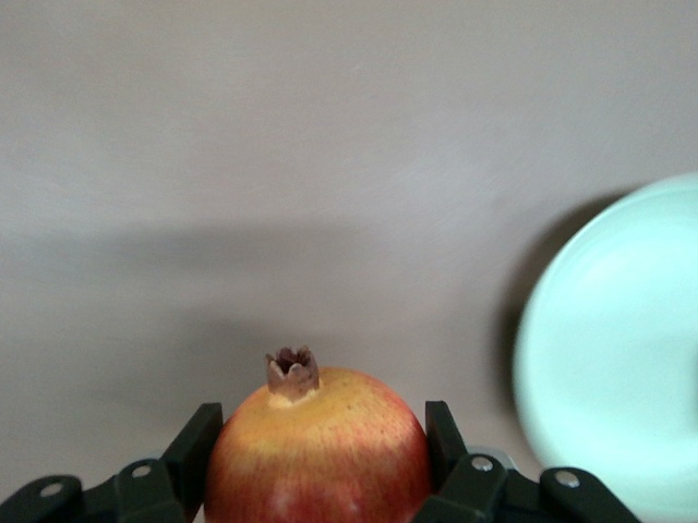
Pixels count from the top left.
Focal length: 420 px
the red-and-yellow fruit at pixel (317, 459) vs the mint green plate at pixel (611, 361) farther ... mint green plate
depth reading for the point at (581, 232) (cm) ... 25.6
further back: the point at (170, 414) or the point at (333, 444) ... point at (170, 414)
